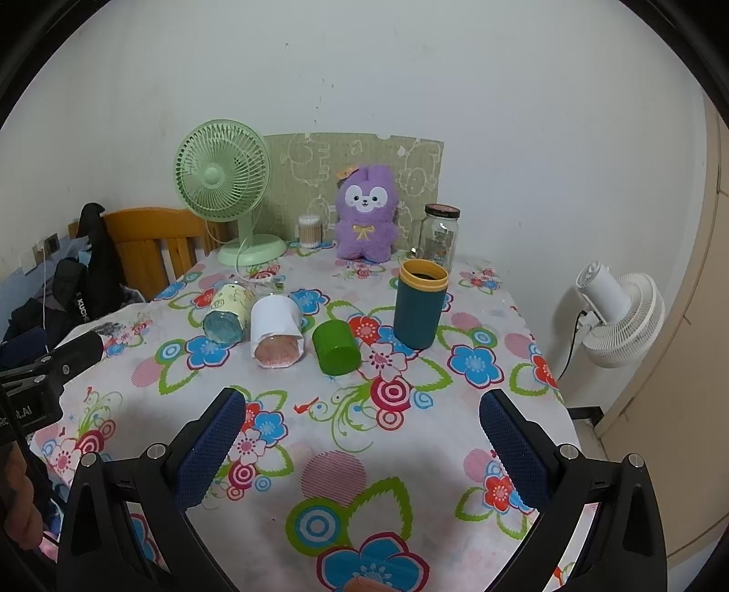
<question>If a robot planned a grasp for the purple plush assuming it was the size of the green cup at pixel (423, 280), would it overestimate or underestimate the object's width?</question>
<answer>underestimate</answer>
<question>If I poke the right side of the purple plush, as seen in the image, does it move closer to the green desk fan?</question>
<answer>yes</answer>
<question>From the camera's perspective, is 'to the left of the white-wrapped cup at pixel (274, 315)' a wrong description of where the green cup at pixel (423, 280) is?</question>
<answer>yes</answer>
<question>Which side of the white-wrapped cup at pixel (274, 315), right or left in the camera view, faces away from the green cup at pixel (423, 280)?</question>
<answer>left</answer>
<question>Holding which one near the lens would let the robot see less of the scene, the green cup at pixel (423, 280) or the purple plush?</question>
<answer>the purple plush</answer>
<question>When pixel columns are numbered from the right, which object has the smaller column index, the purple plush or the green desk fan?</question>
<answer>the purple plush</answer>
